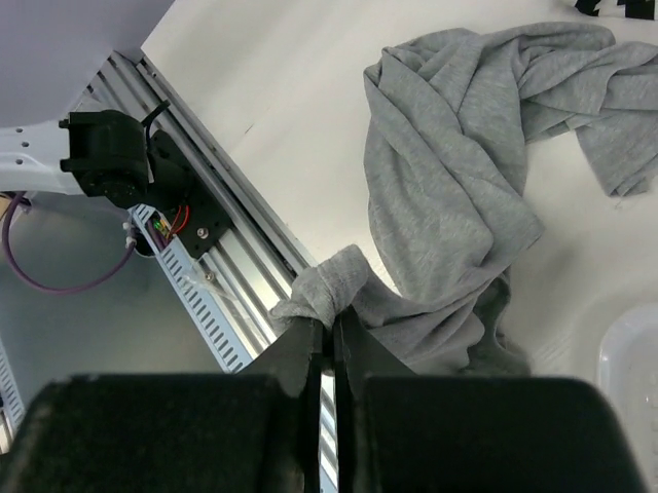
### Which one is more in the foreground, the spot at pixel (x=161, y=174) or the spot at pixel (x=551, y=234)?
spot at pixel (x=551, y=234)

### Is the spot at pixel (x=187, y=206) more distant from the camera than 94 cm?
No.

### Depth comparison between the spot at pixel (x=417, y=407) and the spot at pixel (x=38, y=134): which is farther?
spot at pixel (x=38, y=134)

### What's the straight distance from the spot at pixel (x=417, y=407) over to the spot at pixel (x=540, y=276)? I need it in centimetres.
35.5

### In the actual world, the spot at pixel (x=551, y=234) is how far from the spot at pixel (x=38, y=134)? I need it in centimetres.
48.7

